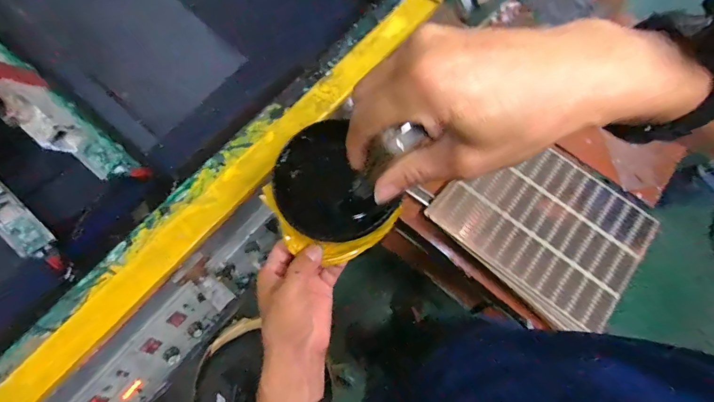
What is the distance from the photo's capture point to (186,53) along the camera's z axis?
59.3cm

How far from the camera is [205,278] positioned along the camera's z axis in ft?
1.992

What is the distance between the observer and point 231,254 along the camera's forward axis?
67.9 cm

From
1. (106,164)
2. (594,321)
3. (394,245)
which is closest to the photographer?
(106,164)

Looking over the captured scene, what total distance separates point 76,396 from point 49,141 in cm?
43.5

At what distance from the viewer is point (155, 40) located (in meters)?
0.606

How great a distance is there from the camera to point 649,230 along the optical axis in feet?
2.993

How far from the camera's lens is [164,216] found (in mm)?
482

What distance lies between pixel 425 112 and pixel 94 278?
1.573ft

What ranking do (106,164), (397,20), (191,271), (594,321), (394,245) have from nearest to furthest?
(106,164) < (397,20) < (191,271) < (594,321) < (394,245)

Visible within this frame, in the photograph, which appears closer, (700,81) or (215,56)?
(700,81)

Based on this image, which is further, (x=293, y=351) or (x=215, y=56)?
(x=215, y=56)

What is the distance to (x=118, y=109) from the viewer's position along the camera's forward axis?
0.557 m

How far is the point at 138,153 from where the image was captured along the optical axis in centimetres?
55.1

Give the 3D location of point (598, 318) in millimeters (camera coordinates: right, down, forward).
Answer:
(542, 264, 824)

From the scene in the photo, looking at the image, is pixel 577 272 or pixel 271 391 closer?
pixel 271 391

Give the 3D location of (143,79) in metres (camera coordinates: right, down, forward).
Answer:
(-0.336, -0.191, 0.578)

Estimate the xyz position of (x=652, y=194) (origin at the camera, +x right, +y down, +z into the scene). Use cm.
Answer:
(81.3, -1.7, 100.9)

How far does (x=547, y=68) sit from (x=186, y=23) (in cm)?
62.7

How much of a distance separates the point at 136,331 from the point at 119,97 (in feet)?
1.248

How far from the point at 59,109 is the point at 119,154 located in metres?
0.079

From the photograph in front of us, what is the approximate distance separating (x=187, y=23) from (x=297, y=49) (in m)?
0.206

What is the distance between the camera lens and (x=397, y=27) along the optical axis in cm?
53.3
